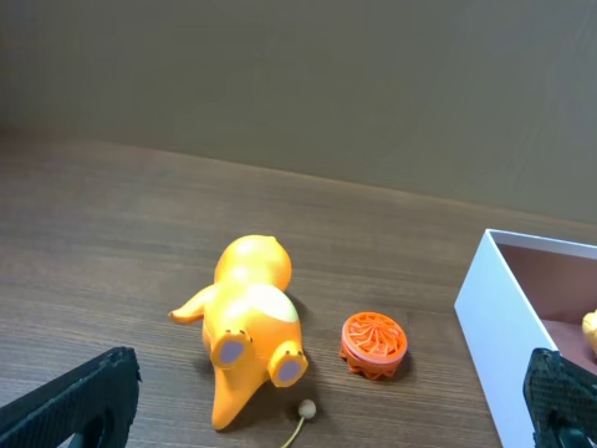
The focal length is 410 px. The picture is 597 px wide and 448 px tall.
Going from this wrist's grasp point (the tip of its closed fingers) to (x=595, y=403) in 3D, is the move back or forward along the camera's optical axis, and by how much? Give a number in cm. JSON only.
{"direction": "back", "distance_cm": 2.9}

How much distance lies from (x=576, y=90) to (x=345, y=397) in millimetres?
518

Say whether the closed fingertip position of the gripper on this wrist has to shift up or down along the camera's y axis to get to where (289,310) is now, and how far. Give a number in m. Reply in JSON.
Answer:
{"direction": "down", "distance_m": 0.023}

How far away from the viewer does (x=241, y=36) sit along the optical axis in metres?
0.544

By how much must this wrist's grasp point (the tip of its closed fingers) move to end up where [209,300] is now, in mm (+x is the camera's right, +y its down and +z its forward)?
(-68, 19, 189)

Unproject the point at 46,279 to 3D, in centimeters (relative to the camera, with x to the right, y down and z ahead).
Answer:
(-21.3, 4.7, 36.0)

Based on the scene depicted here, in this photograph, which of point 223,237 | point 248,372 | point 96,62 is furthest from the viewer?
point 96,62

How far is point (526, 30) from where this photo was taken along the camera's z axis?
0.491 meters

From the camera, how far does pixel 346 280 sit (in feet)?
1.341

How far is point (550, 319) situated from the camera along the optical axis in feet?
1.248

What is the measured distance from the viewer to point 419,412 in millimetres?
283

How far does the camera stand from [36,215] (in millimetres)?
443

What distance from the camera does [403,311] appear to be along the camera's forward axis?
37.6 cm

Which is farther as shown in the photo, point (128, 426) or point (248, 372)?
point (248, 372)

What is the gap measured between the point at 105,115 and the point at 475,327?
58.3 cm

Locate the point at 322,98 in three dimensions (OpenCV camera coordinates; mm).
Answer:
(35, -177, 570)

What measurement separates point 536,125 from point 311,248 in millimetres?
379

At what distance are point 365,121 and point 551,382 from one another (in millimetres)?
533

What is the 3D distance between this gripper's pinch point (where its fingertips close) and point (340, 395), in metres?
0.216

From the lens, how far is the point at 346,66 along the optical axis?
54.4 cm

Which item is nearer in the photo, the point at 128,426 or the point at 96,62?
the point at 128,426

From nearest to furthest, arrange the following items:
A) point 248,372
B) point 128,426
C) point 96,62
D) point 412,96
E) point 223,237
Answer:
point 128,426 → point 248,372 → point 223,237 → point 412,96 → point 96,62

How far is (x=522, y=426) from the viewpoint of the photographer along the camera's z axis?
9.47 inches

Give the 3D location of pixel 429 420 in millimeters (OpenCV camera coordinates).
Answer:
(93, 139, 278)

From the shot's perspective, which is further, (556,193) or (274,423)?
(556,193)

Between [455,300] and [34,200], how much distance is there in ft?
1.530

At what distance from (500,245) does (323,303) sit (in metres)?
0.168
